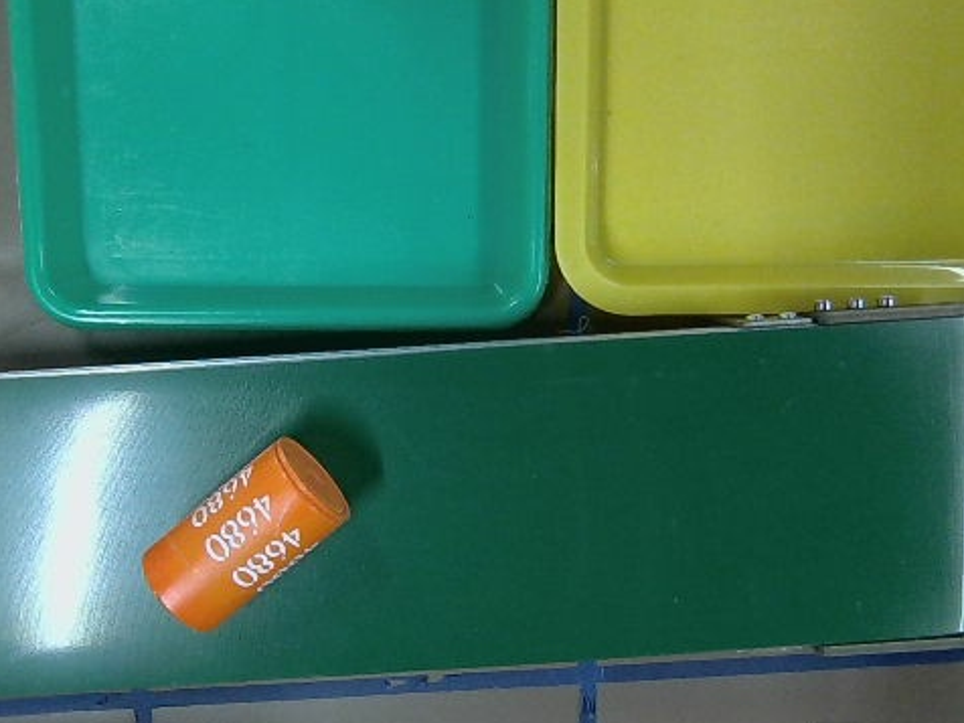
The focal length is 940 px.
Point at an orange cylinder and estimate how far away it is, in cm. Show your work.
Location: (280, 505)
Endpoints: (165, 602), (323, 470)
Apparent size = sqrt((323 - 165)**2 + (602 - 470)**2) = 206 px
True size ~ 8.8 cm
Distance = focal length * true size / apparent size = 940 * 8.8 / 206 = 40.2 cm
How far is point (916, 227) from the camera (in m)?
0.47
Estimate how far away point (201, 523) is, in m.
0.41
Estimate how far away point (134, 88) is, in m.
0.46
